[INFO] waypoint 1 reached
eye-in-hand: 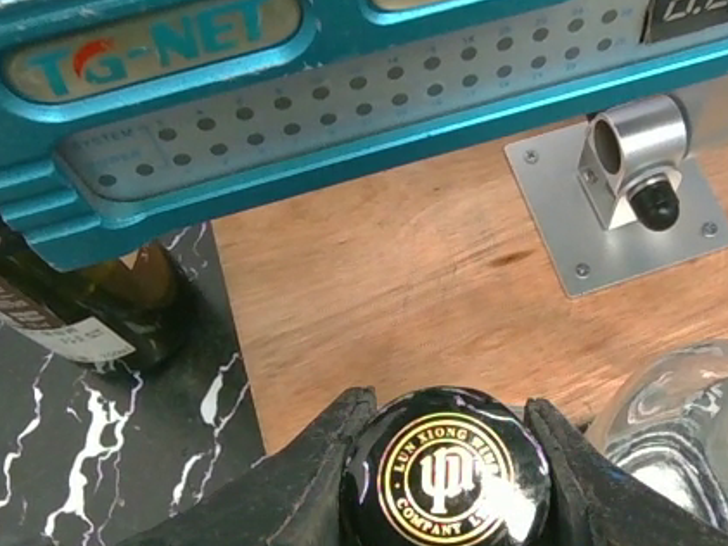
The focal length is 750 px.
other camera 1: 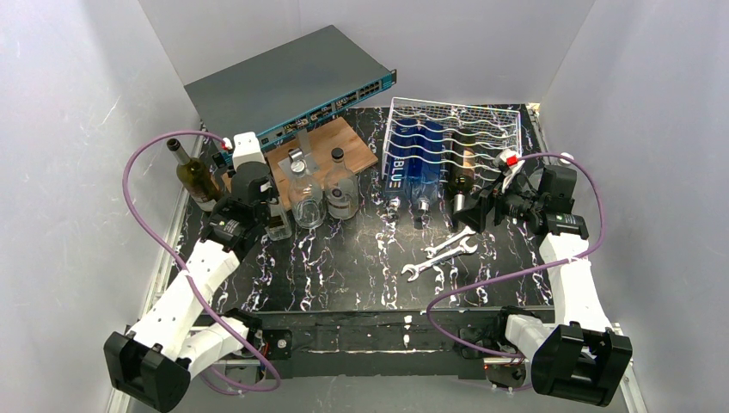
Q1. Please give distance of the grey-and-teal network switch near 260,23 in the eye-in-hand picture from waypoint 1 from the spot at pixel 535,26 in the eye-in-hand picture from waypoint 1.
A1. Approximately 36 millimeters.

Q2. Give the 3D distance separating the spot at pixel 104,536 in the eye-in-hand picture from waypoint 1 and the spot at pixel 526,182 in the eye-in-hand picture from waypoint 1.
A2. Roughly 286 millimeters.

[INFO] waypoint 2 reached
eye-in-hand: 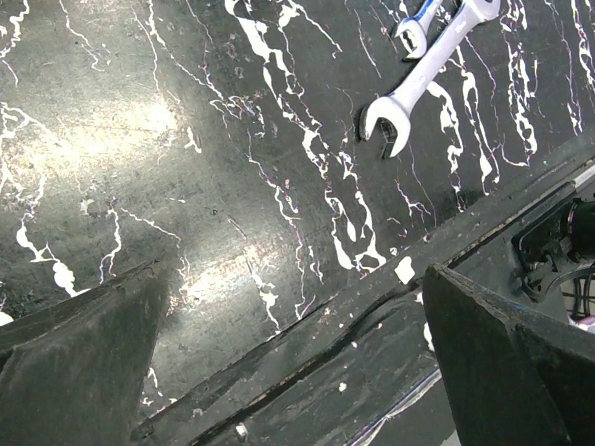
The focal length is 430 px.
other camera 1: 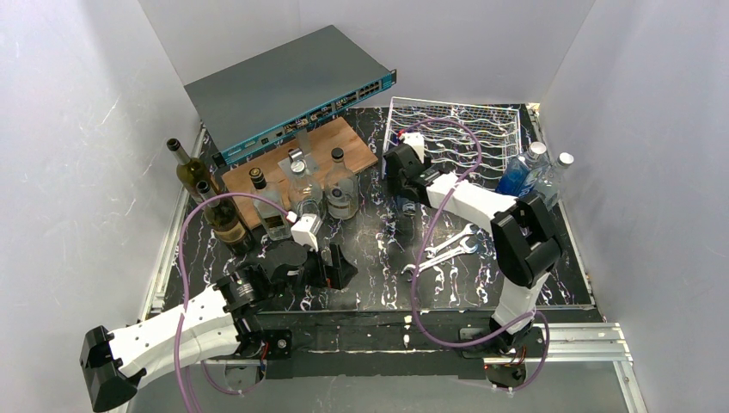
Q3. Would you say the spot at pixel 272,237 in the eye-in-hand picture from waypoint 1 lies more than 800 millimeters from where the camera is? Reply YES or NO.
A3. NO

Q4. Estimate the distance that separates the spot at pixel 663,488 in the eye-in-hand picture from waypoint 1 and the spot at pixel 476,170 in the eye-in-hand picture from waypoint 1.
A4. approx 247 millimeters

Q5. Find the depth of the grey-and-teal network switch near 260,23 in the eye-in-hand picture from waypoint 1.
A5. Approximately 84 millimeters.

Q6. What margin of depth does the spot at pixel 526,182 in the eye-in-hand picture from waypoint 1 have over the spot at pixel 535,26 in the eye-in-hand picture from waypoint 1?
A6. About 317 millimeters further away.

